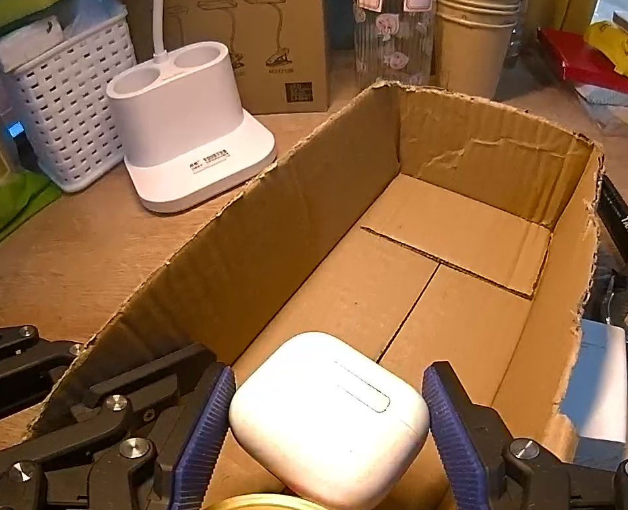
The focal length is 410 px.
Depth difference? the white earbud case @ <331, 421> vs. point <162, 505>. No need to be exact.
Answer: by 35 millimetres
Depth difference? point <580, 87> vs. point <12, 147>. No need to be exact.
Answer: by 61 millimetres
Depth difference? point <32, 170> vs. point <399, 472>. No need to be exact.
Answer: by 205 millimetres
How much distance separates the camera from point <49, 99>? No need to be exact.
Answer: It's roughly 224 millimetres from the lens.
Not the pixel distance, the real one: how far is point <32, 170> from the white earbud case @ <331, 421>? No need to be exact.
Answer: That's roughly 350 millimetres.
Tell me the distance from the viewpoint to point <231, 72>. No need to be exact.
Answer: Maybe 268 millimetres.
